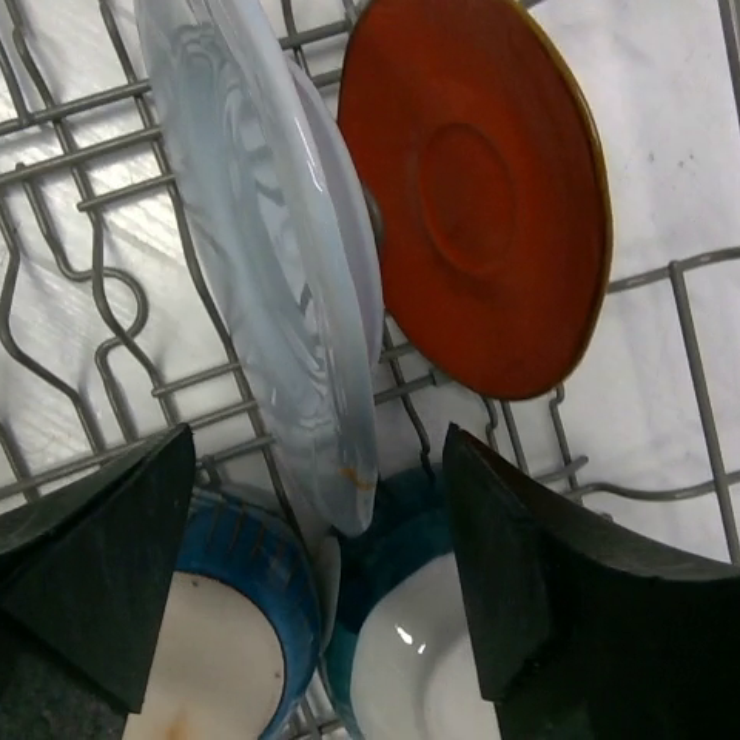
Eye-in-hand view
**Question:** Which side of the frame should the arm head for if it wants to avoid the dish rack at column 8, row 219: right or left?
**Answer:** Right.

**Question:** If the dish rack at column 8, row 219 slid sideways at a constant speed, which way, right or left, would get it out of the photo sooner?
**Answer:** Left.

